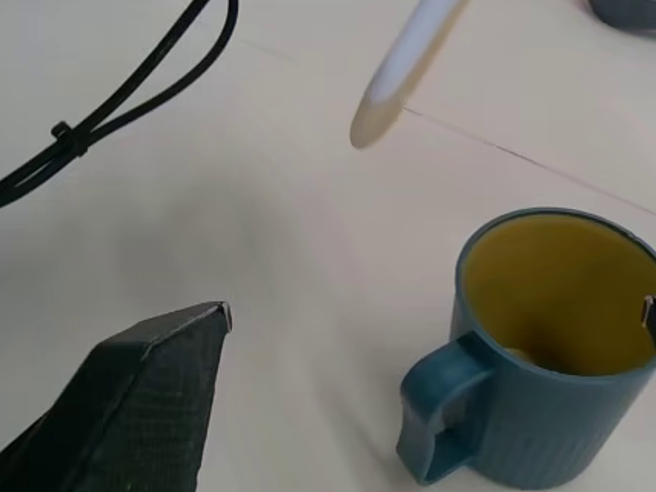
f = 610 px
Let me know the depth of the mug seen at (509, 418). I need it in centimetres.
21.2

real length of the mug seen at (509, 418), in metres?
0.112

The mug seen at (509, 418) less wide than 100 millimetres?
Yes.

